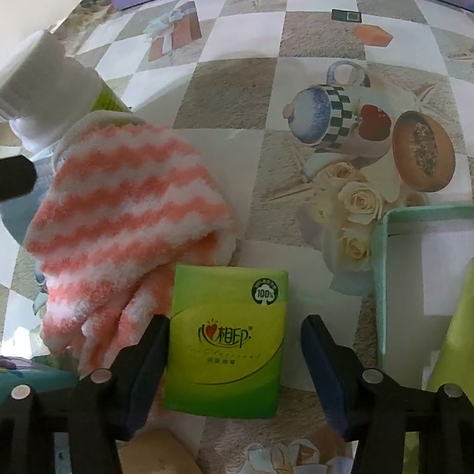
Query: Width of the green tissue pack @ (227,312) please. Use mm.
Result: 43 mm
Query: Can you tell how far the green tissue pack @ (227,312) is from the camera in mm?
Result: 105 mm
